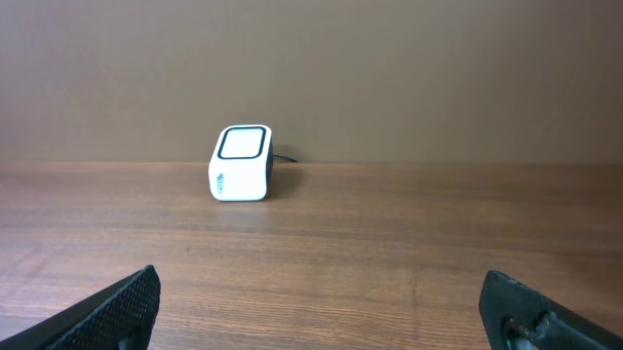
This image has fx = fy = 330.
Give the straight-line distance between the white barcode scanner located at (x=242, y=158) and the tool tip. 17.2 in
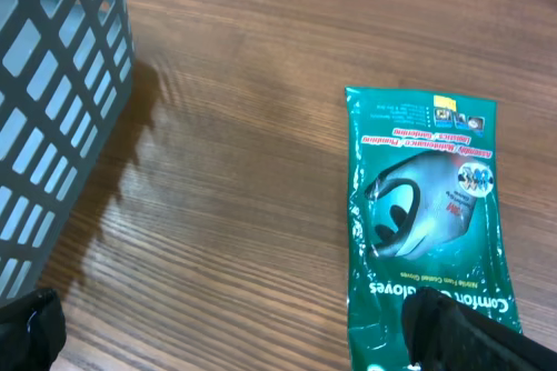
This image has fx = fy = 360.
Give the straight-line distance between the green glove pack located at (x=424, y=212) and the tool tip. 10.2 in
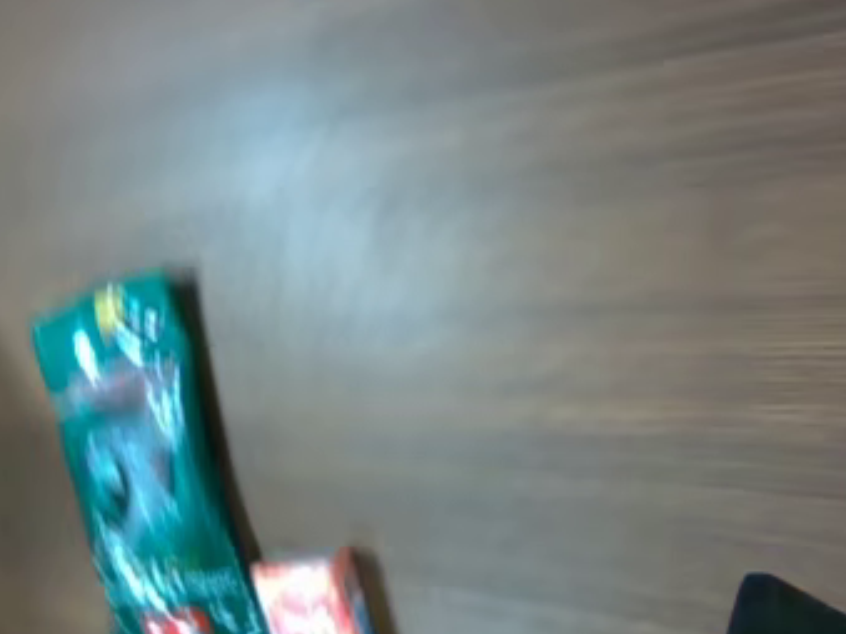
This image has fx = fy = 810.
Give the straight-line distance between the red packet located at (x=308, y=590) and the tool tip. 13.5 in
